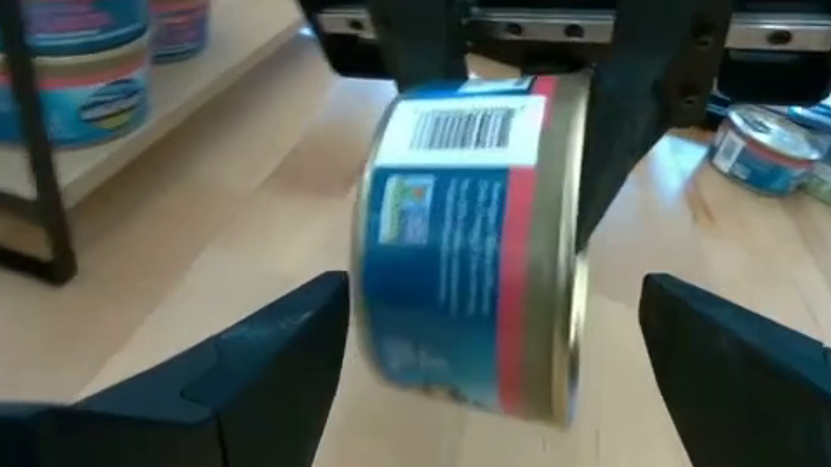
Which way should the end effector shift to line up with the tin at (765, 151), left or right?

Right

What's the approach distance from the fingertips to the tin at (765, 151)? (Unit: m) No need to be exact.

0.35 meters

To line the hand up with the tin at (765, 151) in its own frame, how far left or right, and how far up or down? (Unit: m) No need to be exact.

Right by 0.25 meters; down by 0.06 meters

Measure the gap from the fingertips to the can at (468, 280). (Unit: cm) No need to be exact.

1 centimeter

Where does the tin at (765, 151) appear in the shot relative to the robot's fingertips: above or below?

Above

